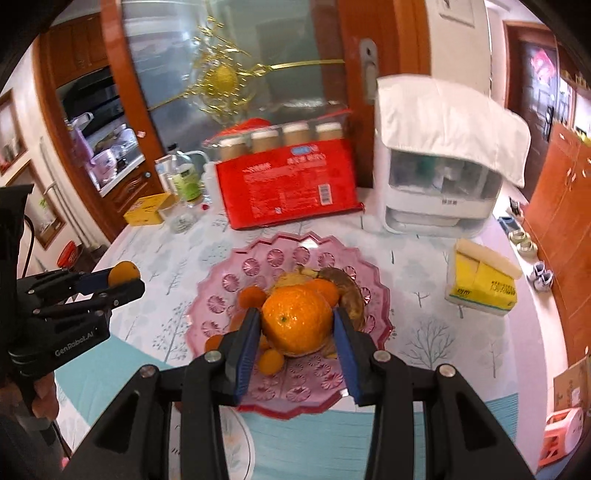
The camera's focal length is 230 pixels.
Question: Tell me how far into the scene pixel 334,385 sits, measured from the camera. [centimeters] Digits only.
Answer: 22.1

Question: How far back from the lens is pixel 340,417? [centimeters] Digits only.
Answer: 23.2

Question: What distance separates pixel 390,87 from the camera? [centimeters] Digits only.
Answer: 24.2

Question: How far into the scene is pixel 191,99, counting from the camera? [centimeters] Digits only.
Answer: 48.5

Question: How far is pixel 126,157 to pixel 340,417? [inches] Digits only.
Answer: 72.8

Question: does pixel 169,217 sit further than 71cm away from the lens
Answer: no

